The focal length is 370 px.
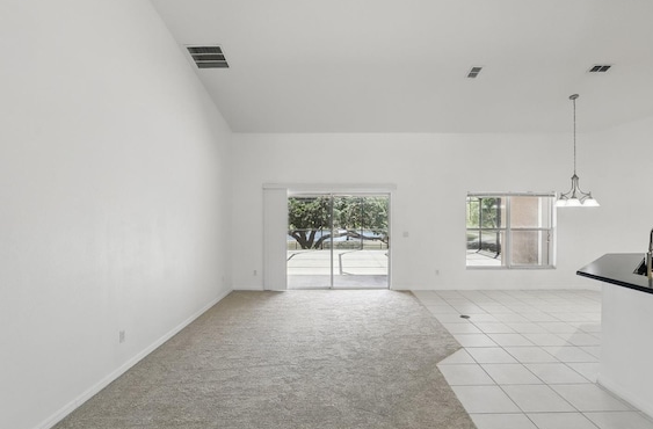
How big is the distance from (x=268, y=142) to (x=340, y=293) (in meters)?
3.06

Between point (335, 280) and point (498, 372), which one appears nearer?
point (498, 372)

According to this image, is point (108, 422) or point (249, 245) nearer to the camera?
point (108, 422)

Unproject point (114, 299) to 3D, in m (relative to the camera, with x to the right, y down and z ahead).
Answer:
(-1.80, 0.72, 3.16)

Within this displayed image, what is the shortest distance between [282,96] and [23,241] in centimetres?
406

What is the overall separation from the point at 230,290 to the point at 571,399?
5.32 metres

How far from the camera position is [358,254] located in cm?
710

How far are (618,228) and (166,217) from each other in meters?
7.52

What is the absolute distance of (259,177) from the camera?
6805 mm

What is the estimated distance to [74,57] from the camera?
268 centimetres

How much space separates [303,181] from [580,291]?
5.44 m

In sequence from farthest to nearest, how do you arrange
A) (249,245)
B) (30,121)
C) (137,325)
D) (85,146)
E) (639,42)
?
(249,245)
(639,42)
(137,325)
(85,146)
(30,121)

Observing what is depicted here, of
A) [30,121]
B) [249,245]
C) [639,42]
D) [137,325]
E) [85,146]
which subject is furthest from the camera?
[249,245]

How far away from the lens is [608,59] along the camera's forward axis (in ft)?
14.8

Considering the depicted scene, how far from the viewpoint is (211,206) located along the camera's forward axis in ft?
18.7

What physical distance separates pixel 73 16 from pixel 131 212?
1608 mm

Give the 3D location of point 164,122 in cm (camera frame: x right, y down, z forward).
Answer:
(-179, -102, 406)

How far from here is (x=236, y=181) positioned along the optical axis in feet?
22.3

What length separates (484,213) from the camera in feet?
22.7

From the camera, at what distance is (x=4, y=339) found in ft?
6.96

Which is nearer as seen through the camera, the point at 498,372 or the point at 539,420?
the point at 539,420

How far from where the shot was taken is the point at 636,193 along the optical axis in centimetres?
638

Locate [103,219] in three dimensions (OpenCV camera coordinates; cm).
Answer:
(-180, 4, 301)
